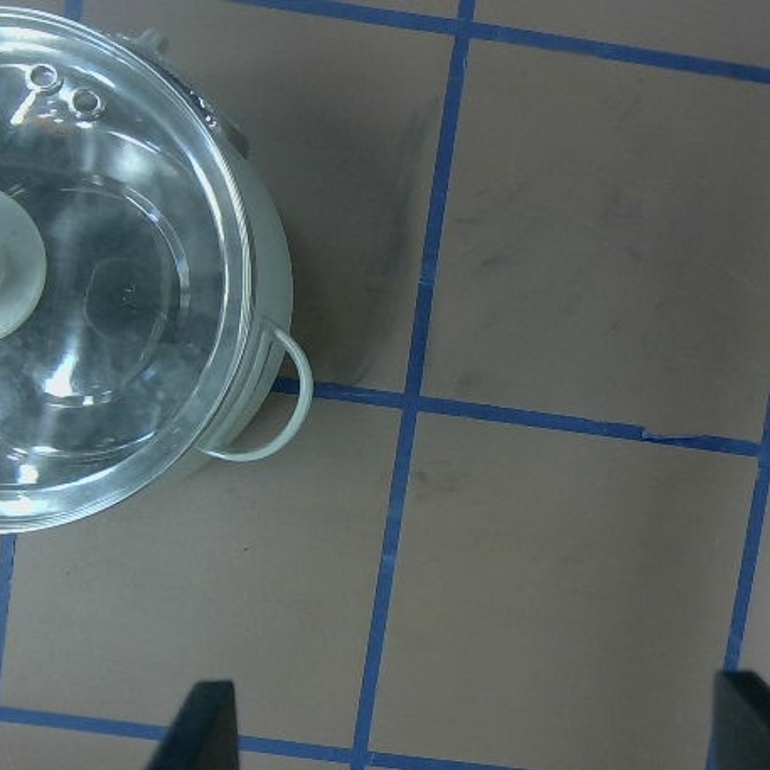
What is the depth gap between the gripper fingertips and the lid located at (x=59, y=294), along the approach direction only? 24.3 centimetres
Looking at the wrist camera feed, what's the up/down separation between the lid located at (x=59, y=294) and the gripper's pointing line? up: 9.2 centimetres
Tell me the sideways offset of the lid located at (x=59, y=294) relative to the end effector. left: 19.0 centimetres
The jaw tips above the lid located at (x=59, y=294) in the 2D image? no
